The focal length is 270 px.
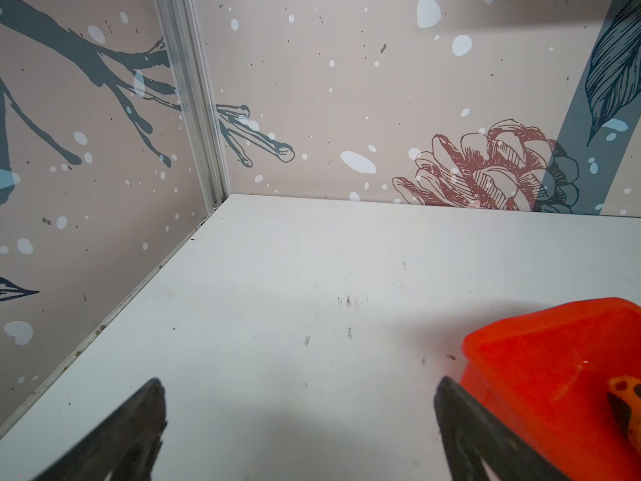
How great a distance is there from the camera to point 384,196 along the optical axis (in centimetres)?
49.3

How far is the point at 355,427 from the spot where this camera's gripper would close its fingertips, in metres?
0.126

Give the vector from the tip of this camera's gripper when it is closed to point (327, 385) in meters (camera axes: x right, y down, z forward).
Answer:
(0.014, 0.057, 0.120)

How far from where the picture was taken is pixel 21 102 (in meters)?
0.222

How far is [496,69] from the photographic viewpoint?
1.266 feet

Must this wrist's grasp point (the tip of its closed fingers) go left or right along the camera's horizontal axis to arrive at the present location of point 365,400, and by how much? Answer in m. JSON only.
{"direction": "right", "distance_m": 0.042}

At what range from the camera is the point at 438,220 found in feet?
1.338

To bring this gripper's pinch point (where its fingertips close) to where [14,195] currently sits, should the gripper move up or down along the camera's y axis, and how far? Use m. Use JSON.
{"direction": "up", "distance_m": 0.087}

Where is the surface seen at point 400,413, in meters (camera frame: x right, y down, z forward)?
(0.056, 0.115, 0.201)

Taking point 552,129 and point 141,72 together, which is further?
point 552,129

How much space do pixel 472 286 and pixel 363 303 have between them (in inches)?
4.72

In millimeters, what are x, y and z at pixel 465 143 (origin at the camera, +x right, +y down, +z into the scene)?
(222, -141, 436)

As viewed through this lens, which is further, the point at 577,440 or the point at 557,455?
the point at 577,440

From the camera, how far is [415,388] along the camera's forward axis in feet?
0.707

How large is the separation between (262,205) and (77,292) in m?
0.269

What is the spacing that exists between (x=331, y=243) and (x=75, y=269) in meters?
0.304

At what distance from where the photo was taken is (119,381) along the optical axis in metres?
0.212

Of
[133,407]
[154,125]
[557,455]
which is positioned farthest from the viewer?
[154,125]

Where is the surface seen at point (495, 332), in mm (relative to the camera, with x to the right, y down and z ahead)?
(110, 54, 182)

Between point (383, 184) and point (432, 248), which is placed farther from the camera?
point (383, 184)

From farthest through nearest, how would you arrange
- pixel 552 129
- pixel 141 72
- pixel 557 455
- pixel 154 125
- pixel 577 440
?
pixel 552 129, pixel 154 125, pixel 141 72, pixel 577 440, pixel 557 455

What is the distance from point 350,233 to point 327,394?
0.703ft

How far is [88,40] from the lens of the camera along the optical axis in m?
0.273

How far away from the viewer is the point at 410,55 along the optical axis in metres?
0.389

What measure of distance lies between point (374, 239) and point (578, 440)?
23.7 cm

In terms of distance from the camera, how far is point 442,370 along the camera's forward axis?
0.227 metres

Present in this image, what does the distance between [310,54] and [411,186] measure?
25.6 centimetres
